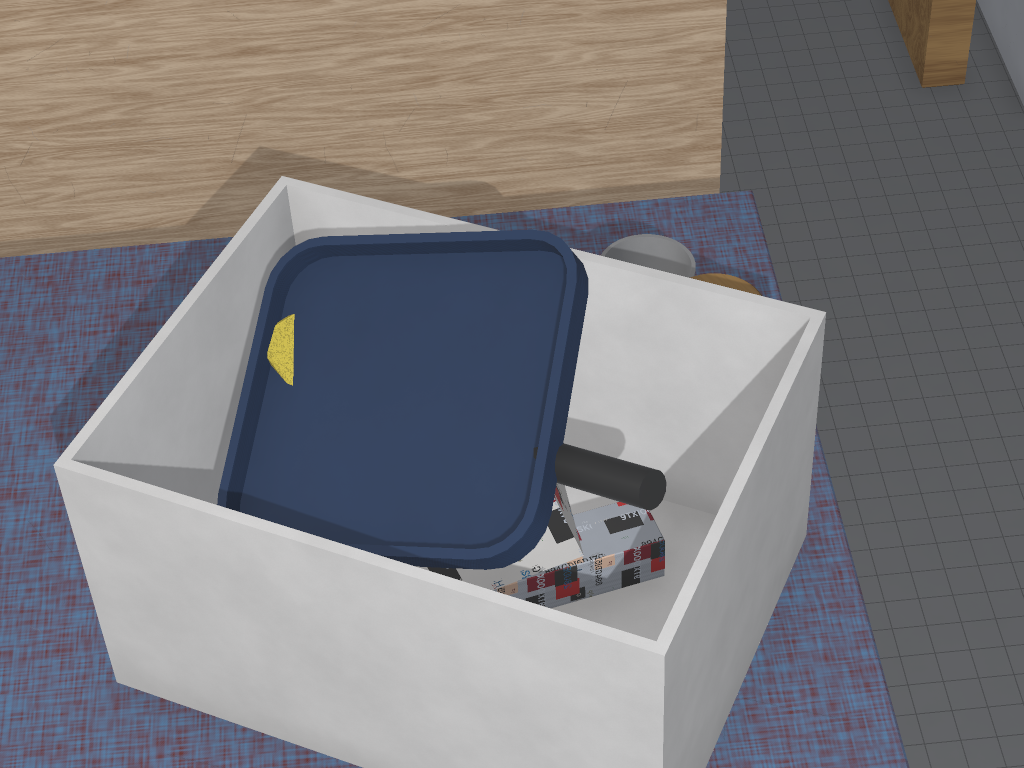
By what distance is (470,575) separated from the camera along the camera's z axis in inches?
53.43

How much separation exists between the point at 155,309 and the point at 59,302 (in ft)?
0.270

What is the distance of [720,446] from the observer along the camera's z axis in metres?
1.447

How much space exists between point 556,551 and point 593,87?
69.7 centimetres

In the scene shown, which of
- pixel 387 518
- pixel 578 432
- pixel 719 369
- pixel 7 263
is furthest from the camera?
pixel 7 263

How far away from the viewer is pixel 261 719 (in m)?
1.370

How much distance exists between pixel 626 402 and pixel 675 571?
12.6cm

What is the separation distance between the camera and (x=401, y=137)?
1953 mm

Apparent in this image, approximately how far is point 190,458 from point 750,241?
21.45 inches

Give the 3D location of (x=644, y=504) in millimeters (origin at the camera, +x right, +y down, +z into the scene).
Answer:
(78, 71, 1215)

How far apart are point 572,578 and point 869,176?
1902mm

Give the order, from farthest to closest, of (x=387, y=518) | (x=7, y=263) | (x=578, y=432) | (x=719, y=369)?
(x=7, y=263)
(x=578, y=432)
(x=719, y=369)
(x=387, y=518)

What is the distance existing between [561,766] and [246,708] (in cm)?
23.5

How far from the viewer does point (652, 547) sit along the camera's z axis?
1.433 m

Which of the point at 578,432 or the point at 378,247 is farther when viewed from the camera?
the point at 578,432

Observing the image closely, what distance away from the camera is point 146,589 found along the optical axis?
131.7 cm

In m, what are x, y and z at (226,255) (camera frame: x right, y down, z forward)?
(-0.194, -0.087, 1.395)

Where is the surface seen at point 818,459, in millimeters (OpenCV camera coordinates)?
(230, 57, 1538)

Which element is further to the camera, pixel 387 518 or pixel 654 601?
pixel 654 601

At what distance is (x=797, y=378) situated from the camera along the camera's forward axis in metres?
1.296

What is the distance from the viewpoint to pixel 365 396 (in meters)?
1.338

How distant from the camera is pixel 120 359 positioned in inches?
64.84
